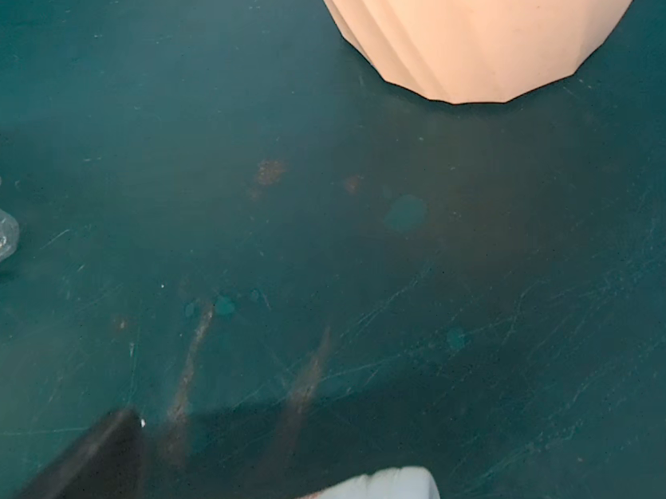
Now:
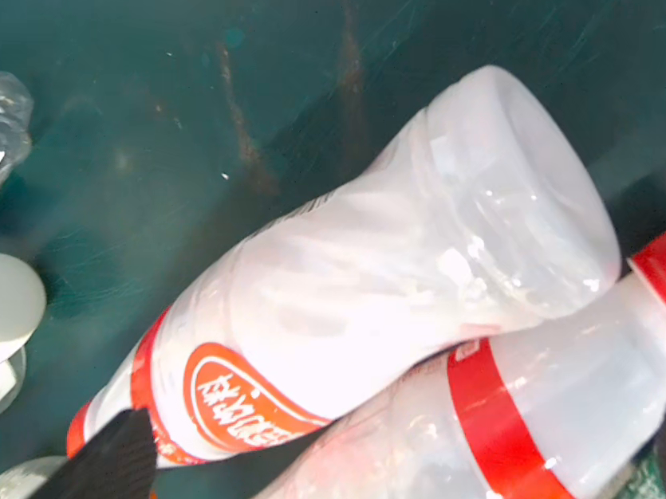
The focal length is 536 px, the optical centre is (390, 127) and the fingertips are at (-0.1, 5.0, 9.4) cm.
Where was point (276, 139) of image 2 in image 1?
[208, 415]
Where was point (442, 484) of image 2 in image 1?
out of view
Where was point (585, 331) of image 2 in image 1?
out of view
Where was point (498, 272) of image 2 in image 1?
out of view
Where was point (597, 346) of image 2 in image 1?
out of view
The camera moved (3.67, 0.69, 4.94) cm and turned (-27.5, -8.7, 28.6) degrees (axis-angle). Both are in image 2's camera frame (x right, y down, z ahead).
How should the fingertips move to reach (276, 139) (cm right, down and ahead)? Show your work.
Match in image 1: (208, 415)
Lens distortion: small, but non-square pixels can throw off triangulation
Estimated depth ≈ 19.4 cm
Right of the camera = (x - centre x) · depth / focal length = (276 - 390) · 19.4 / 536 = -4.1 cm
Down from the camera = (y - centre y) · depth / focal length = (139 - 127) · 19.4 / 536 = 0.4 cm
Offset = (right, down, depth) - fingertips = (-4.1, 0.4, 19.4) - (-0.1, 5.0, 9.4) = (-4.0, -4.6, 10.0) cm
Between the fingers? no
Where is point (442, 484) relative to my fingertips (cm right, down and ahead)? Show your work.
Match in image 1: out of view, so can't triangulate
Estimated depth ≈ 13.6 cm
Right of the camera ≈ 1.3 cm
Down from the camera ≈ 8.5 cm
Offset = (right, down, depth) - fingertips = (1.3, 8.5, 13.6) - (-0.1, 5.0, 9.4) = (1.4, 3.5, 4.2) cm
Between the fingers? no
